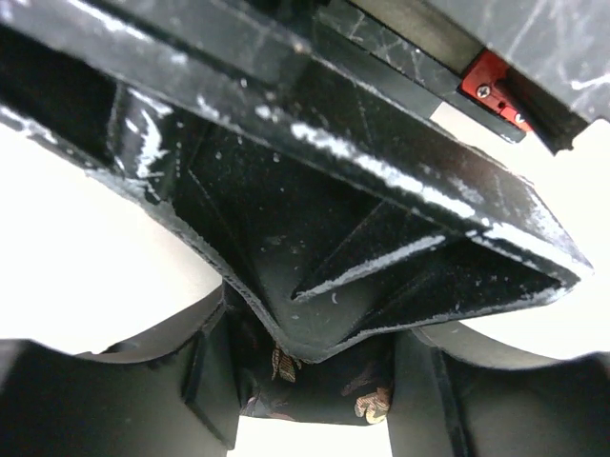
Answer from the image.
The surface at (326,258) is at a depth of 7 cm.
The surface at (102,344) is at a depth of 16 cm.
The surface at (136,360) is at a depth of 6 cm.
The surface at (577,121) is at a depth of 6 cm.
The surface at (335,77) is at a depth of 4 cm.
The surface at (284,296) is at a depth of 8 cm.
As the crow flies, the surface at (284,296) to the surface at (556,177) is 12 cm.
